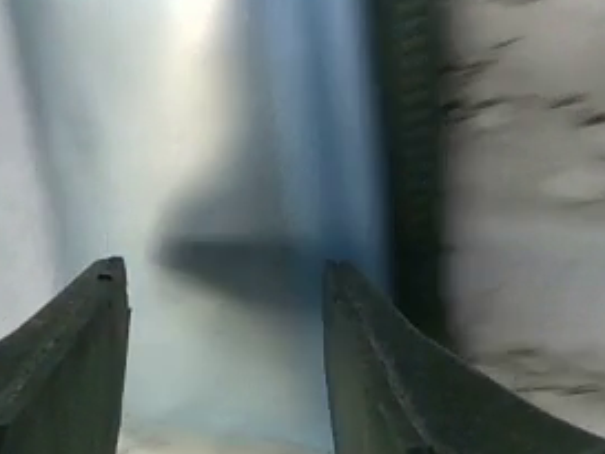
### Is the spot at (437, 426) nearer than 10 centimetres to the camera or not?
Yes.

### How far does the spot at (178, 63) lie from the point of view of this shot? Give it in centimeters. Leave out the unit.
15.3

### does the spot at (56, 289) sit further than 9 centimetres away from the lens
Yes.

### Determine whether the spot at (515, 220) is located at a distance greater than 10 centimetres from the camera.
Yes.

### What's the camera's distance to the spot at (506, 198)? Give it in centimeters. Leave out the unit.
14.6

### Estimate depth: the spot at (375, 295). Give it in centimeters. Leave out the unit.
12.5

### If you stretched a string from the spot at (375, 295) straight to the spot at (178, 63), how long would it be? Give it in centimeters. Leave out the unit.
5.8

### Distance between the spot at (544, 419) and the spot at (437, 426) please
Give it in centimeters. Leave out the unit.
1.0

